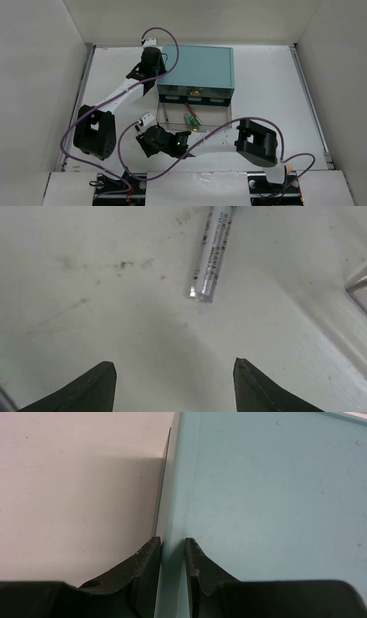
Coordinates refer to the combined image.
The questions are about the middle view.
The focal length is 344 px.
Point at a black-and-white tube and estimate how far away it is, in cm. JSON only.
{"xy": [216, 225], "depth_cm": 19.5}
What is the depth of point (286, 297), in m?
0.191
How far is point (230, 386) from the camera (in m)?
0.195
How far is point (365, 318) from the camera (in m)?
0.183
